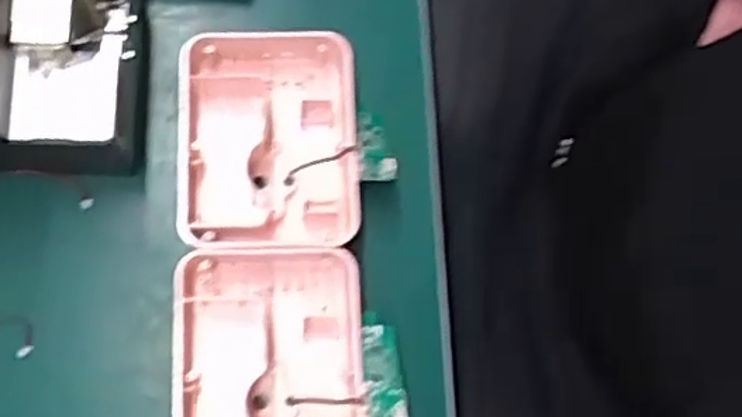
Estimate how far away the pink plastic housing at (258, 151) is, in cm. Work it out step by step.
Endpoints: (269, 31), (269, 247)
True size ≈ 12.9 cm
Size in pixels = 247 − 31 = 216 px
Focal length ≈ 790 px
Depth = focal length × true size ÷ size in pixels = 790 × 12.9 ÷ 216 = 47.2 cm
